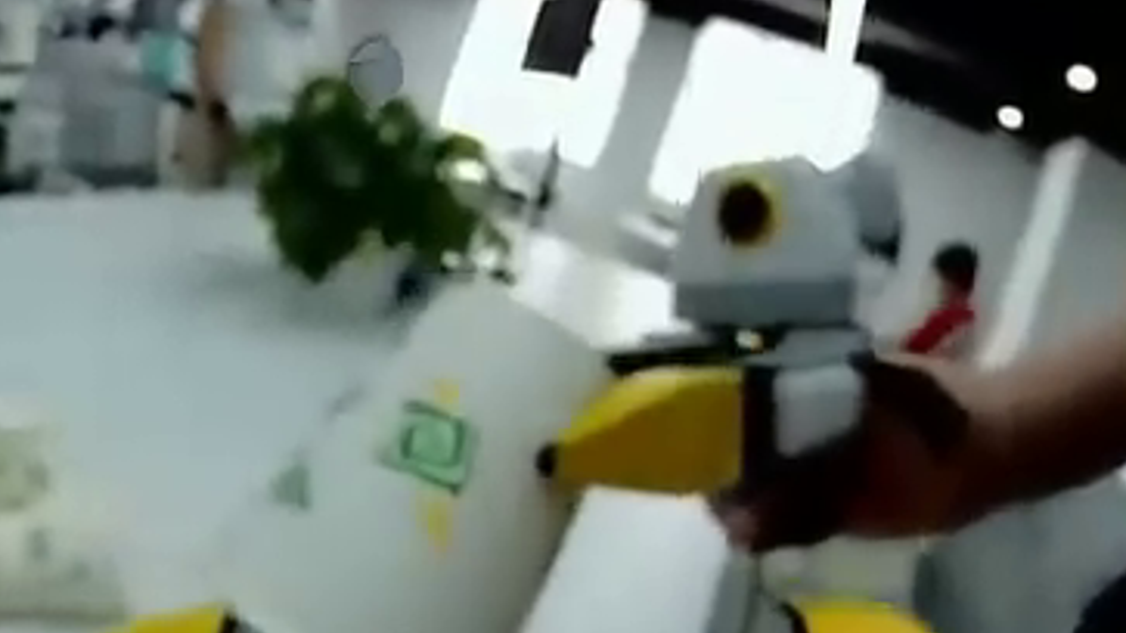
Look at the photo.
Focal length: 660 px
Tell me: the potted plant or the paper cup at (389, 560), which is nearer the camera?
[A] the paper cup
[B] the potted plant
A
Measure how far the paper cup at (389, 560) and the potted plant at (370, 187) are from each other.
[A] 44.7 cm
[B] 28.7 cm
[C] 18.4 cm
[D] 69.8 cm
D
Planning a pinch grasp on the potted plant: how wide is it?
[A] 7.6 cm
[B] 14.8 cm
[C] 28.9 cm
C
